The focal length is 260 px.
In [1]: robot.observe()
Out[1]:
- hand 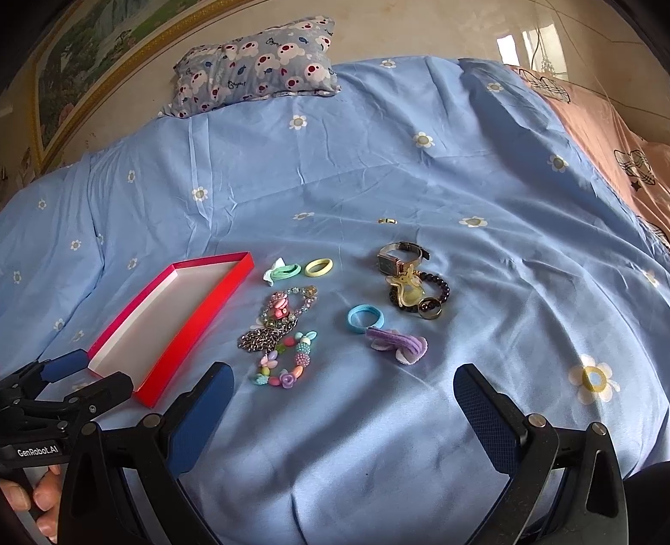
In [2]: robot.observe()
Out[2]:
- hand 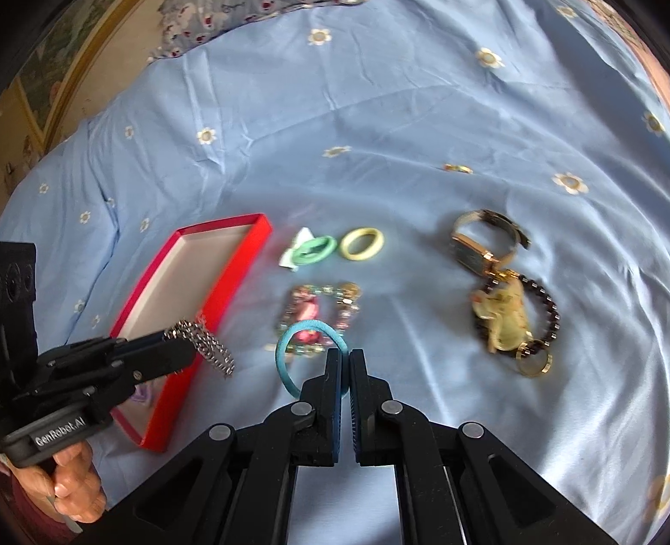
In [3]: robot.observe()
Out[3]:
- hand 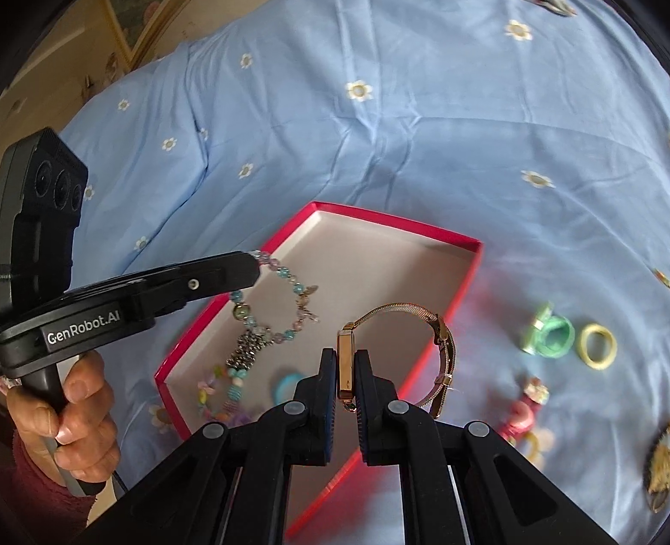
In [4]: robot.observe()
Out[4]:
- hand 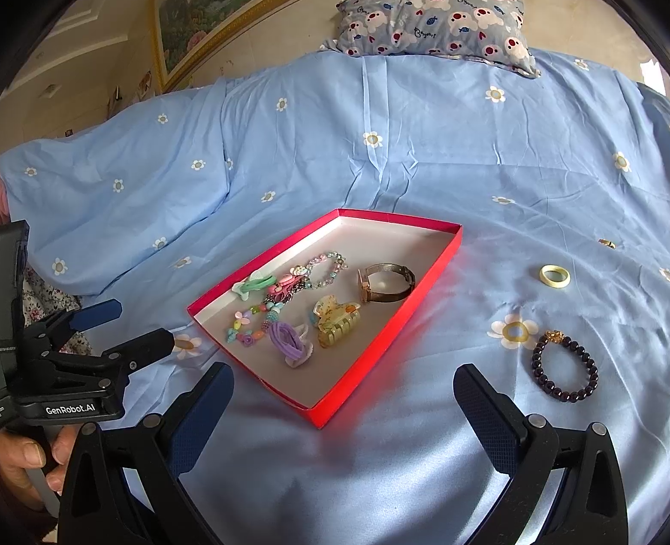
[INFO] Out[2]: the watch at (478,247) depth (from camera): 17 cm
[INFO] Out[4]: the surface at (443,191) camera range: 47 cm
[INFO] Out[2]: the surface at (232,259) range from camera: 26 cm
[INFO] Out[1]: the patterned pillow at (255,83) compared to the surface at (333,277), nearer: The surface at (333,277)
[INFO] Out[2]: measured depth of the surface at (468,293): 17 cm
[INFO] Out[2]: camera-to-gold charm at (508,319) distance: 13 cm
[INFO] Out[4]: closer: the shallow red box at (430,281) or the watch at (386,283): The shallow red box
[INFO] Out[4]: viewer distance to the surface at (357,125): 57 cm
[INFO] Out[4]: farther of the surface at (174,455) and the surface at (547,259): The surface at (547,259)
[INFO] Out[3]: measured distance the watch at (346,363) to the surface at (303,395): 3 cm
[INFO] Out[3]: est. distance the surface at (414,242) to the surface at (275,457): 24 cm
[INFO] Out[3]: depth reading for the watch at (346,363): 11 cm
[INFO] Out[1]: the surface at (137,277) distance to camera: 57 cm
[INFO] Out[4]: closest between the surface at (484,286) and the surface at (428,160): The surface at (484,286)
